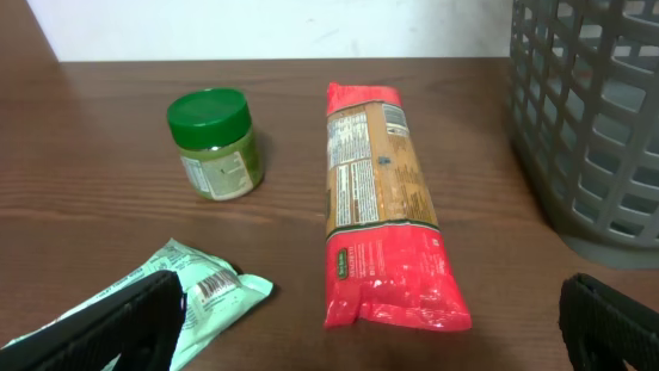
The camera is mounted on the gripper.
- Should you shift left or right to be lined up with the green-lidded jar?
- Easy: left.
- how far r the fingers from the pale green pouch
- It's 178 millimeters.
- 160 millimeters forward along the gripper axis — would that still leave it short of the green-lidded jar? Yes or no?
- yes
